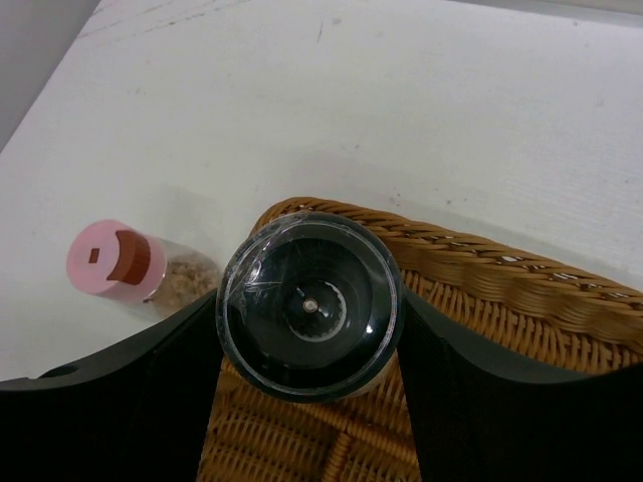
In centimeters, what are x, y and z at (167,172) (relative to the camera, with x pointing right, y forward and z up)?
(-14.8, 37.4, 6.9)

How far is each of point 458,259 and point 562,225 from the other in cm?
10.8

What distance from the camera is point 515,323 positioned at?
269mm

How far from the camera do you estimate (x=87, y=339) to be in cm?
33.8

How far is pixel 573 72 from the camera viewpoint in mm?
325

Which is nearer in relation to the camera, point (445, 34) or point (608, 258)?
point (608, 258)

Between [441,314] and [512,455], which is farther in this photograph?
[441,314]

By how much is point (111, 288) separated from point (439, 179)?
0.816 ft

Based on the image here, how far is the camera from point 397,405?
26.7 cm

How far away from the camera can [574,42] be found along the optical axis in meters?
0.33

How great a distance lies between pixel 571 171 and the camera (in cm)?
30.1

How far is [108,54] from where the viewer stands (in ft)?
1.44

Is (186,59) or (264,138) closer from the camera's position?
(264,138)

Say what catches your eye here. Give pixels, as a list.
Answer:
- dark-lidded clear jar (311, 303)

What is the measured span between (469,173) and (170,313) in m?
0.26

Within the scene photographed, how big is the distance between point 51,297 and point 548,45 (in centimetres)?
49.4

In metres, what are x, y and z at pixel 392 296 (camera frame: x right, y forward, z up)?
(0.022, 0.126, -0.017)

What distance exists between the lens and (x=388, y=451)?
215 mm
